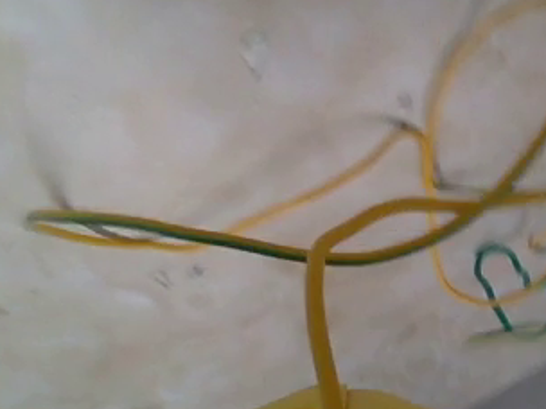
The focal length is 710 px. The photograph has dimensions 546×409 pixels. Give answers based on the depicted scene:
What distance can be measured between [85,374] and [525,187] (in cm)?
15.9

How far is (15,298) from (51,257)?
0.054 feet

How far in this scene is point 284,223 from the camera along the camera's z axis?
0.645ft

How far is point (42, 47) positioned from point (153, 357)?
0.138 m

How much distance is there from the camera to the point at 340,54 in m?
0.147

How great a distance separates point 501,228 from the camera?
268mm

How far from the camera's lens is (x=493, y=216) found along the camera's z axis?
0.254 meters

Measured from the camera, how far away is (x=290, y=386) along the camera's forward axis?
1.034 ft

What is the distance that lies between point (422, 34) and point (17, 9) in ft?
0.276

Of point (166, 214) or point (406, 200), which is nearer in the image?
point (166, 214)

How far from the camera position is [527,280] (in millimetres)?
337

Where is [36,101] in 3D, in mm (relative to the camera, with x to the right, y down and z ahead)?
(-41, -18, 126)

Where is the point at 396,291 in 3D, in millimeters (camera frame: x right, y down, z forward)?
(48, 34, 275)

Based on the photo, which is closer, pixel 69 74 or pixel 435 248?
pixel 69 74

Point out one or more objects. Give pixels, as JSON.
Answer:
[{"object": "yellow cable", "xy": [324, 339]}]

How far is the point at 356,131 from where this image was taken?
0.174 meters

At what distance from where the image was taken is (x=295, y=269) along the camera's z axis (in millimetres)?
223

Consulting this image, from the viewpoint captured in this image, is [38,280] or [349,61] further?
[38,280]
